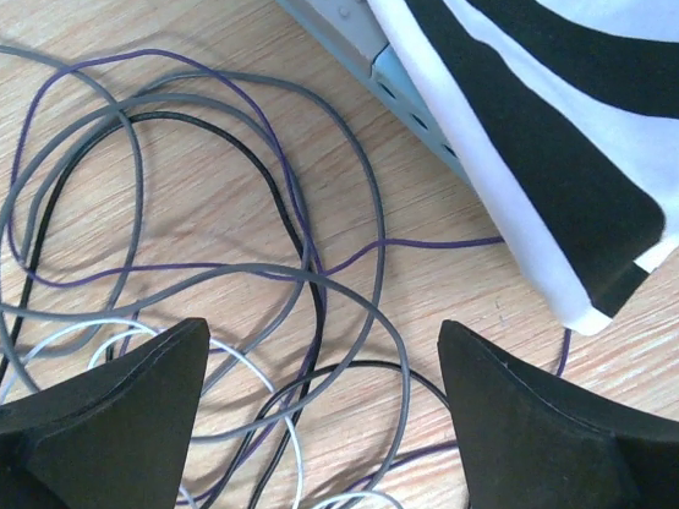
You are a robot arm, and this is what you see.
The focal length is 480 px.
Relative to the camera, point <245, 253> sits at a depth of 18.6 cm.
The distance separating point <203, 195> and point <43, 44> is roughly 8.5 cm.
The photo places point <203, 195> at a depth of 18.6 cm.
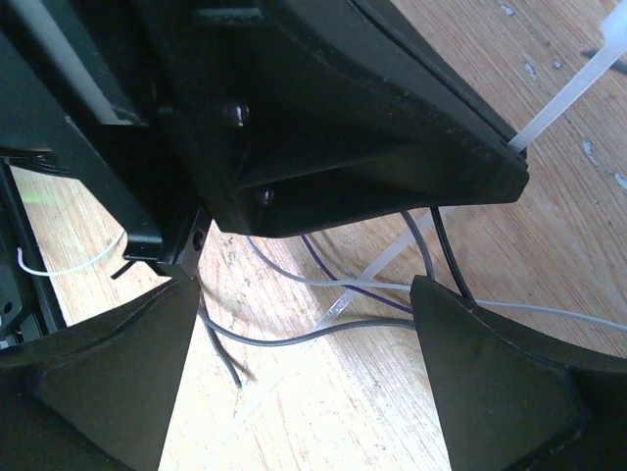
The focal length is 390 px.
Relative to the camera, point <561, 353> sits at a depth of 7.6 cm.
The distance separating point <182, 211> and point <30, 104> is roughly 4.0 cm.
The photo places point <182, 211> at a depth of 9.9 cm.
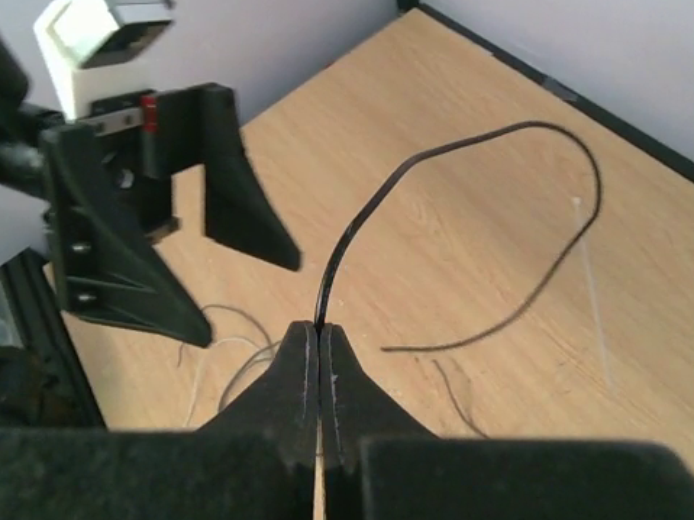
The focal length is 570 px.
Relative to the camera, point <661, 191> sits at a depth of 64.3 cm.
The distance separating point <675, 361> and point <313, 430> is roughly 57.3 cm.
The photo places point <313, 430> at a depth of 7.9 cm.
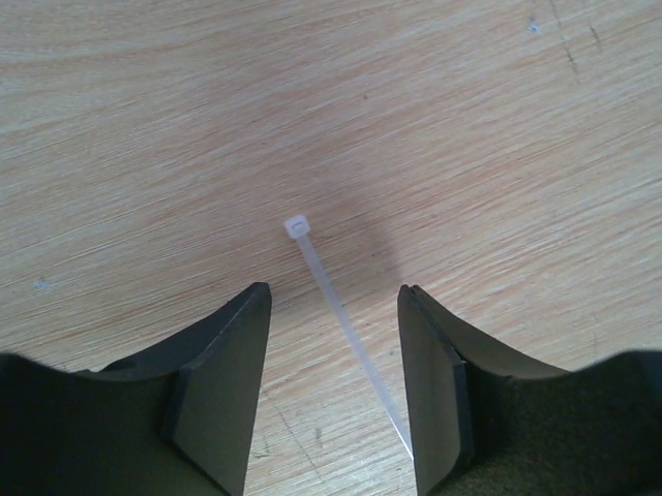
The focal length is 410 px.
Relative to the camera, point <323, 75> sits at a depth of 14.7 cm.
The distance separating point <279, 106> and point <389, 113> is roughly 4.0 cm.
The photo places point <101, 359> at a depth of 15.3 cm.
